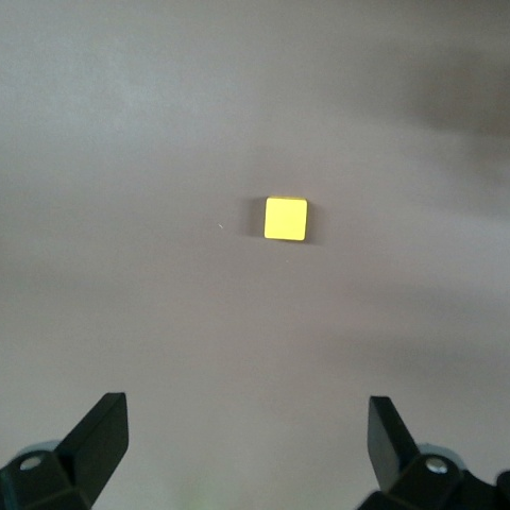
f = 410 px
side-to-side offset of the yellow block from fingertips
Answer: Roughly 1.0 inches right for the yellow block.
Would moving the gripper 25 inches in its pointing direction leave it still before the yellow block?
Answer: no
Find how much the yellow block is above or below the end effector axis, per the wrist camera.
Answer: Moving 2.9 inches up aligns it.
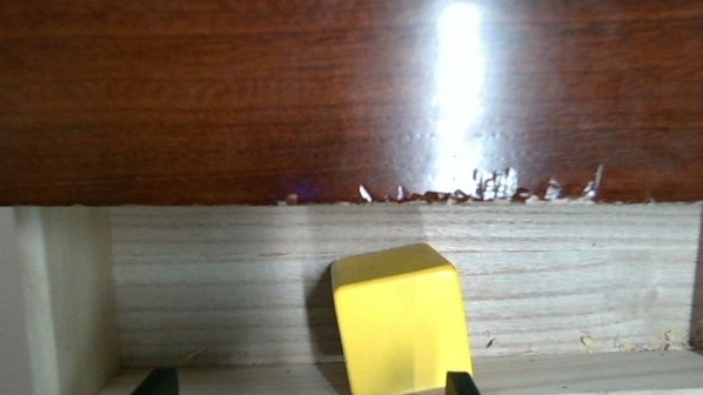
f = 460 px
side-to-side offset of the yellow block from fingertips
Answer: Roughly 1.2 inches right for the yellow block.
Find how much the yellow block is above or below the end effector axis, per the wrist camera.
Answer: Moving 1.0 inches up aligns it.
